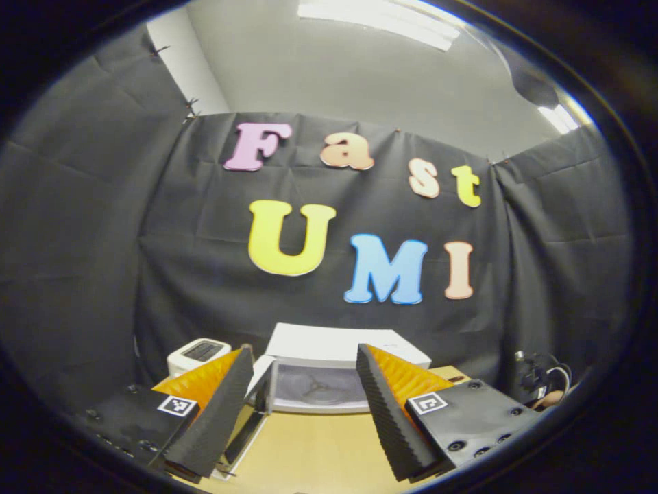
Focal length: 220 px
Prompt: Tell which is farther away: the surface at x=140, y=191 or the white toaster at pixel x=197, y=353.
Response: surface at x=140, y=191

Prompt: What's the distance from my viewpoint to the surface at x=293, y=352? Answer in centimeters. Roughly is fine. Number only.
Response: 47

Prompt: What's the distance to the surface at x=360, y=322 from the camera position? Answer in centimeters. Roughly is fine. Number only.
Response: 85

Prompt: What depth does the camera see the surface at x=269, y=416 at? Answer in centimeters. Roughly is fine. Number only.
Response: 45

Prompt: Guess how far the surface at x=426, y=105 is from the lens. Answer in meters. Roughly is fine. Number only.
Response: 1.68

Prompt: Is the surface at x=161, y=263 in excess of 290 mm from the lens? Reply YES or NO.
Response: YES

